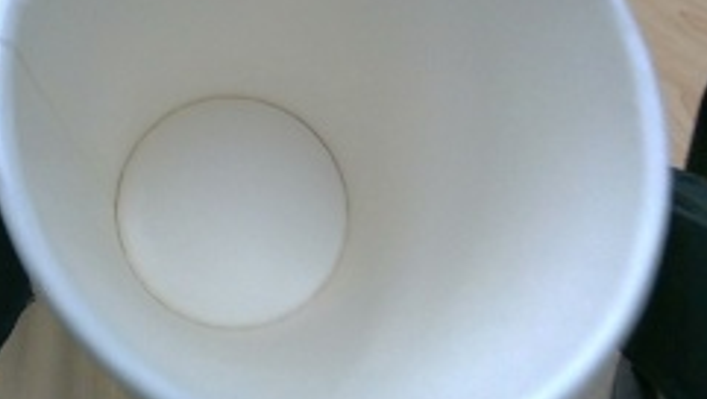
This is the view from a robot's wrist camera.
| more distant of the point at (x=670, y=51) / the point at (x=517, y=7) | the point at (x=670, y=51) |
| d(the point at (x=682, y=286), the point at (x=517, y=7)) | 4 cm |
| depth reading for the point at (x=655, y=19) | 40 cm |
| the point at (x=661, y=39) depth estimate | 39 cm |
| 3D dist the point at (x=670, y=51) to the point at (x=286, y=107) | 32 cm |
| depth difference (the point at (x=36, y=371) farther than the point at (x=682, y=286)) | 17 cm |
